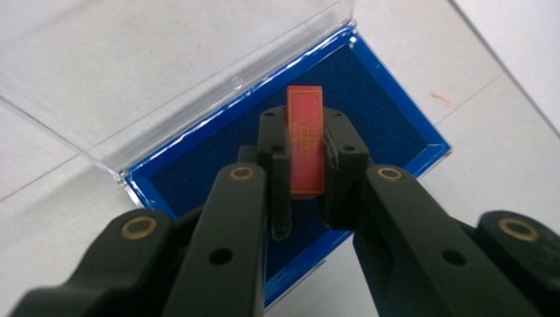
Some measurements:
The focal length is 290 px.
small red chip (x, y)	(305,141)
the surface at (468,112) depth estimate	16.4 centimetres.
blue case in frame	Yes.
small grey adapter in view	No.
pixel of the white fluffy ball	No white fluffy ball in view.
